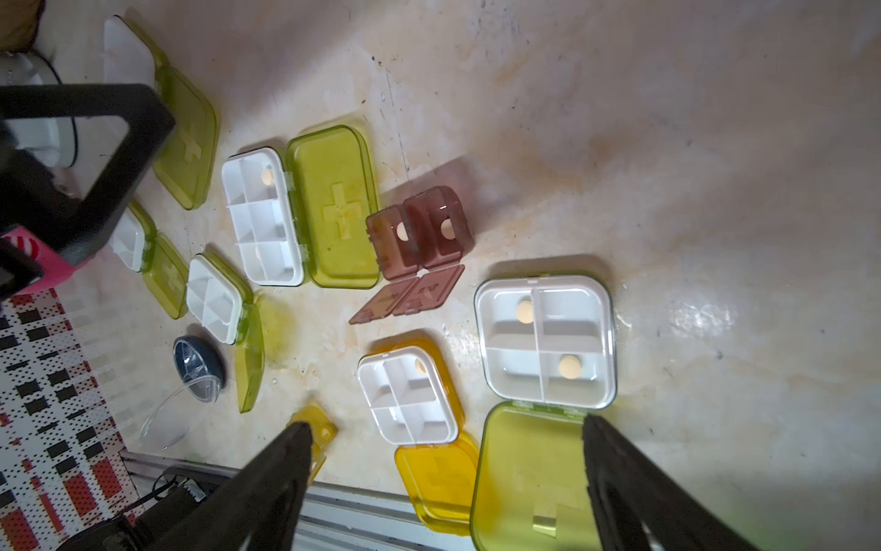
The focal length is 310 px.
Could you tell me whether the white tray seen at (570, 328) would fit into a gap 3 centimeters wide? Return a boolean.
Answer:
false
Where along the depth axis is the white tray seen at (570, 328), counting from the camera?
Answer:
roughly 16.2 centimeters
